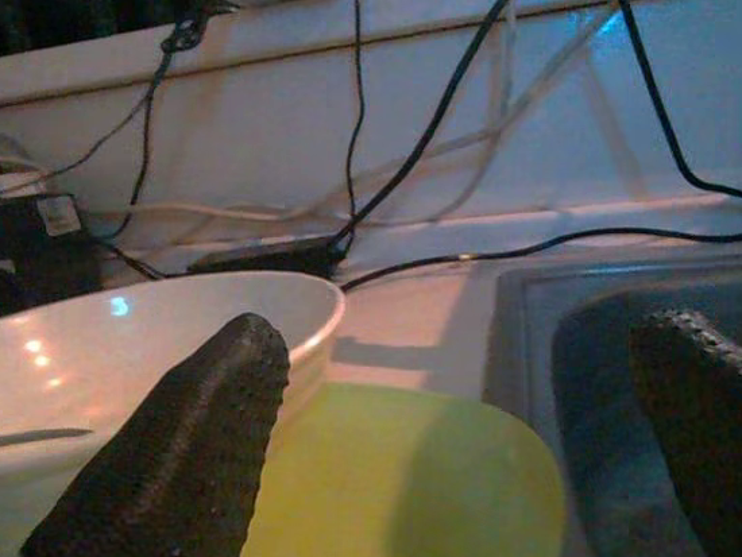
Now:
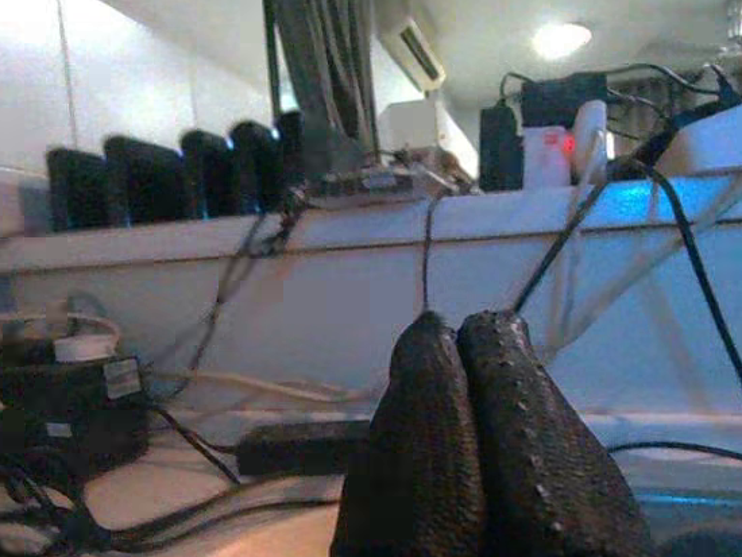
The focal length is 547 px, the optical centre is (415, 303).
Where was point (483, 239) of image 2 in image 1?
[417, 31]
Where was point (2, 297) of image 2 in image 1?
out of view
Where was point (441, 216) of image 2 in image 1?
[370, 8]
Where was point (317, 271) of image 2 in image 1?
[247, 85]
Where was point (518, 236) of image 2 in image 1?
[454, 25]
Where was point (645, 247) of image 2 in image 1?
[584, 26]
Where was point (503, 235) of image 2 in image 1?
[438, 24]
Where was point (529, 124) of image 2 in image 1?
out of view
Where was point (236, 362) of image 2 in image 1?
[177, 192]
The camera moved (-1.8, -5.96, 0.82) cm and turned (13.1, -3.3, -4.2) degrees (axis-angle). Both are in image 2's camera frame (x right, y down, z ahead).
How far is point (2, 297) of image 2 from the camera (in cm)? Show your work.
Same point in image 1: out of view, so can't triangulate
Depth by eye ≈ 64.3 cm
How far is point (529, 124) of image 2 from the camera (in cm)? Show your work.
Same point in image 1: out of view, so can't triangulate
Depth by eye ≈ 51.8 cm
